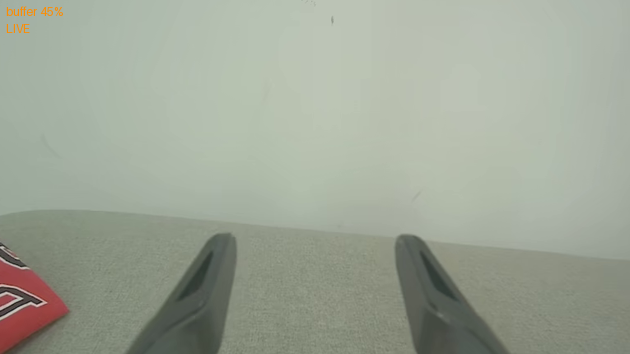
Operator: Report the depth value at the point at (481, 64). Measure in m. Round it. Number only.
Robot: 0.62
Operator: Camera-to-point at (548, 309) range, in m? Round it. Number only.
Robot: 0.38
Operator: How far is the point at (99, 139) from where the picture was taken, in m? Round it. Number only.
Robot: 0.60
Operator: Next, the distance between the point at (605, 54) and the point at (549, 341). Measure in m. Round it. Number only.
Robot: 0.51
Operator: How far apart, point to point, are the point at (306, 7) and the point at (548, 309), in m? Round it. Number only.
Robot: 0.47
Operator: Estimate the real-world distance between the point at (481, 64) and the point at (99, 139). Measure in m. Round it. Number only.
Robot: 0.58
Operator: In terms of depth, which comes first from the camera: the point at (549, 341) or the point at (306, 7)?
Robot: point at (549, 341)
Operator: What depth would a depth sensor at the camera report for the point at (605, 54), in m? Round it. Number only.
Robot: 0.64
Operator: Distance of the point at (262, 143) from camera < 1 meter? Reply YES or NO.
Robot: YES
